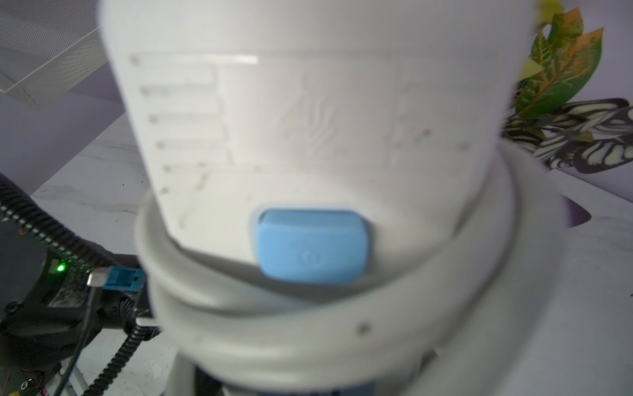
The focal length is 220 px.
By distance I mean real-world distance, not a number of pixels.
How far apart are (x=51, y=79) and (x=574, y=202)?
2.883 feet

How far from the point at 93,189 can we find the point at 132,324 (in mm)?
452

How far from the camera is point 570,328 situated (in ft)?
1.013

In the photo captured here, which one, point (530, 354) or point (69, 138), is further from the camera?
point (69, 138)

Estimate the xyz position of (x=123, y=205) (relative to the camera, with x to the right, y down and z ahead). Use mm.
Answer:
(-389, 23, 456)

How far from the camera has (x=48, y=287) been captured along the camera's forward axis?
14.2 centimetres

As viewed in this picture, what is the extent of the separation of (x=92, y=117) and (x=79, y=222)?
0.856 ft

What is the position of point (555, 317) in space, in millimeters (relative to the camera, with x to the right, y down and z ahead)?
(345, 165, 315)

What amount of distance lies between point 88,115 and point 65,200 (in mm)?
203

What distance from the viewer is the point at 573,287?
1.070 feet

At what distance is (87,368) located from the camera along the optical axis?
348 millimetres

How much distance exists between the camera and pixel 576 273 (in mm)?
333

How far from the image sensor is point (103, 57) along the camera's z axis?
43.5 centimetres

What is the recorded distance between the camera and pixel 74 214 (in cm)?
46.3

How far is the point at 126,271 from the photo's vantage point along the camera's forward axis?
17.5 cm

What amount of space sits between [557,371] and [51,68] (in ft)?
2.819

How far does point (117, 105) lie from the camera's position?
582mm

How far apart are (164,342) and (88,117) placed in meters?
0.539

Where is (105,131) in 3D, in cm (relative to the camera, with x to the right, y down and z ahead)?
(-50.9, -14.0, 54.5)
